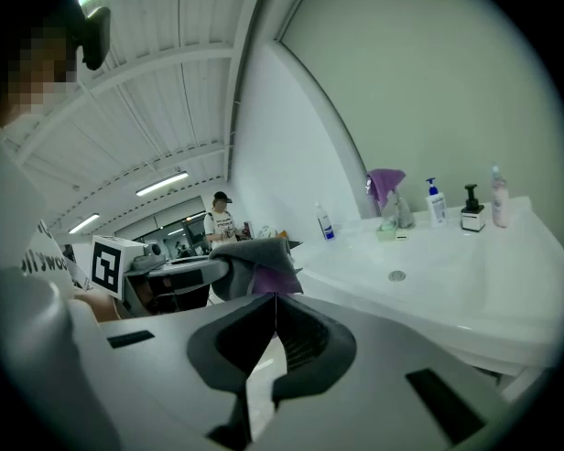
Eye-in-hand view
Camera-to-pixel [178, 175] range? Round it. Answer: 223 centimetres
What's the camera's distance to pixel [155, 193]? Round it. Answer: 285 centimetres
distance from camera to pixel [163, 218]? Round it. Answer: 331 centimetres
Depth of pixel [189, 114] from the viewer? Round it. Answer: 139 centimetres
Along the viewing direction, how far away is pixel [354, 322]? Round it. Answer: 6 centimetres
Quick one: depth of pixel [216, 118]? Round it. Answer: 172 centimetres
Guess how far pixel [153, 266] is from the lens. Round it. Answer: 14 centimetres
